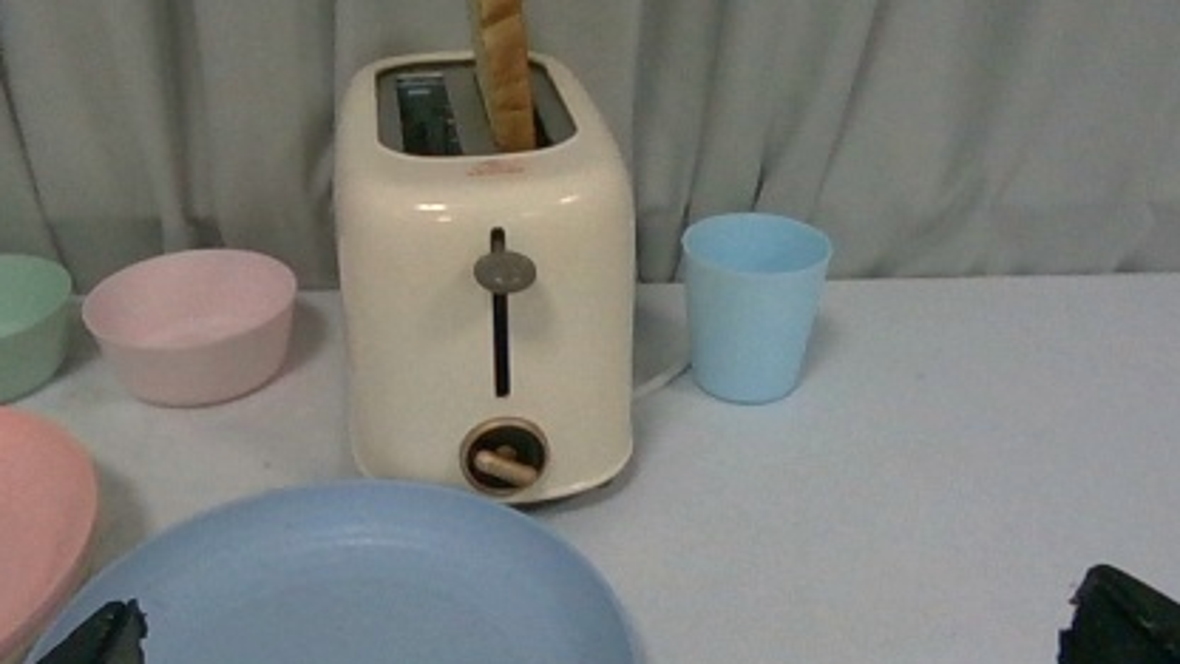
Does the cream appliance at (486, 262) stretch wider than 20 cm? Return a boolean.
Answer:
False
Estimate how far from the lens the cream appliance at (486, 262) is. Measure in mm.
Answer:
440 mm.
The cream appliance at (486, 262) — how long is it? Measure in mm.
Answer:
182 mm.
